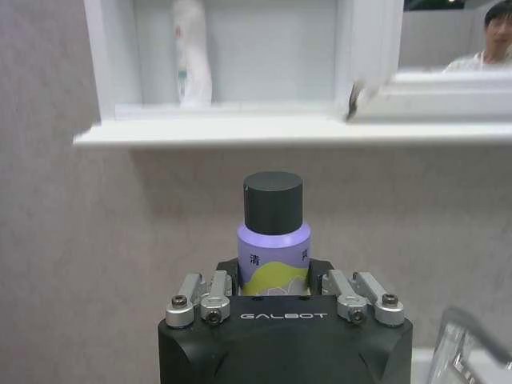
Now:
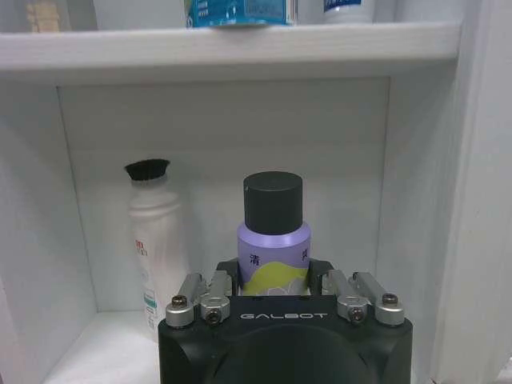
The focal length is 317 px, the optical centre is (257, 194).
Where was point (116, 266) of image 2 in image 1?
[160, 66]
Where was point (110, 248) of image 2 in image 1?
[157, 53]
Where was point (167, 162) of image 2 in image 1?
out of view
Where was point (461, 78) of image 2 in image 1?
out of view
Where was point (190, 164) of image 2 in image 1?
out of view
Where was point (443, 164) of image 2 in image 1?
out of view
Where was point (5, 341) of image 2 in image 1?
[106, 59]
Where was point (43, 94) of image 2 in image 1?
out of view
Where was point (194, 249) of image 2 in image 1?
[211, 53]
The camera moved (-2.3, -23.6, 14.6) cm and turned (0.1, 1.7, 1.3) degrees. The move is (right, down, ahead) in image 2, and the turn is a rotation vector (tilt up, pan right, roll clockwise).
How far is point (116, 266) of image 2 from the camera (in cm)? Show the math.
In image 1: (160, 66)
Lens distortion: small
Corrected for the turn = (160, 66) rotated by (-0.1, -1.7, -1.3) degrees = (147, 68)
Shift in y = 68 - 266 = -198 px
Pixels from centre = 68 - 194 = -126 px
Depth = (focal length · move down - pixels from centre · move ahead) / shift = (317 · (-23.6) - (-126) · 14.6) / (-198) = (-7481.2 - (-1839.6)) / (-198) = -5641.6 / (-198) = 28.5 cm
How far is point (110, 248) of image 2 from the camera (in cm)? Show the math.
In image 1: (157, 53)
Lens distortion: small
Corrected for the turn = (157, 53) rotated by (-0.1, -1.7, -1.3) degrees = (143, 55)
Shift in y = 55 - 248 = -193 px
Pixels from centre = 55 - 194 = -139 px
Depth = (focal length · move down - pixels from centre · move ahead) / shift = (317 · (-23.6) - (-139) · 14.6) / (-193) = (-7481.2 - (-2029.4)) / (-193) = -5451.8 / (-193) = 28.2 cm
